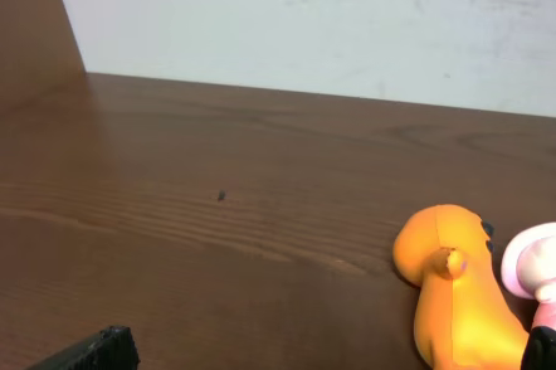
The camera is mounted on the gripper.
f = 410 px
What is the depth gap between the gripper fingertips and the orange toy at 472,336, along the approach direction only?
9.8 cm
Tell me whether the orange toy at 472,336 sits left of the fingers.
No
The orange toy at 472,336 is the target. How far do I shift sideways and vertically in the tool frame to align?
Right by 8.3 cm, down by 9.1 cm
